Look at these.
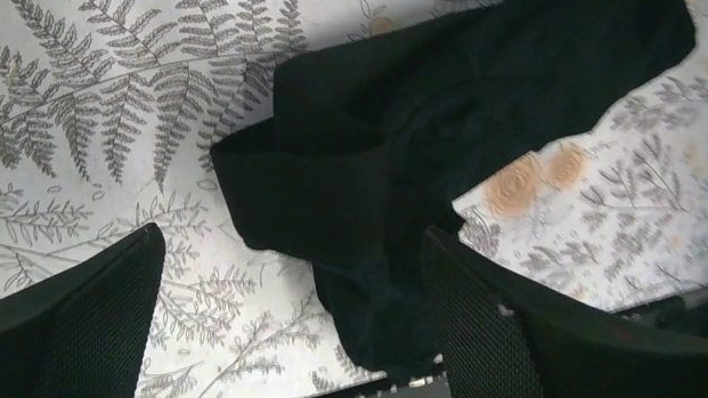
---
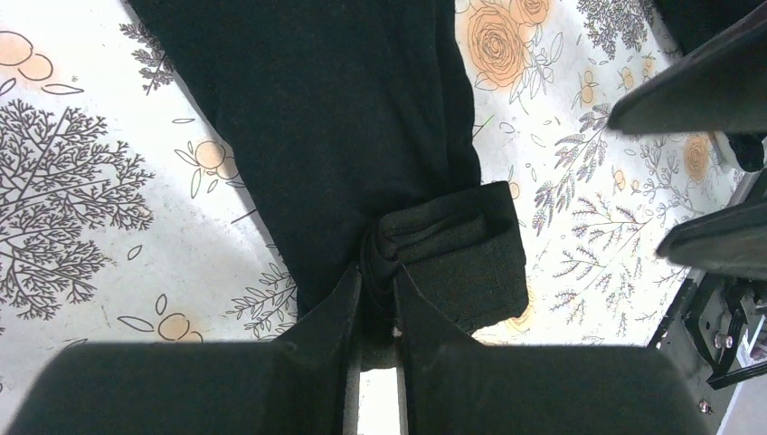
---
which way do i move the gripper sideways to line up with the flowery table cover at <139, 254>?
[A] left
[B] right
A

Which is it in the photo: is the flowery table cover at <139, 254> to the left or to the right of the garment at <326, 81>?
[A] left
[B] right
A

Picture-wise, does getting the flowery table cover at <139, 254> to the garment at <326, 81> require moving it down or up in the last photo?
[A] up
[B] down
A

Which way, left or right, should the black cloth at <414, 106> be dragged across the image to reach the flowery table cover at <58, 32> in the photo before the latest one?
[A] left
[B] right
A

